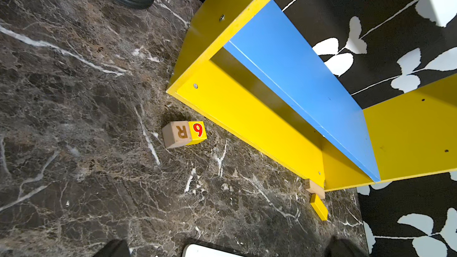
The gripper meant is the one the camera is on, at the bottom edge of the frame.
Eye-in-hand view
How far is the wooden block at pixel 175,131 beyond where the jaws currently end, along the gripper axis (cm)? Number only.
20
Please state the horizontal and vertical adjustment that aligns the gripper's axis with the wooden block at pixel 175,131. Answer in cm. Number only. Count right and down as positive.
[-7, 5]
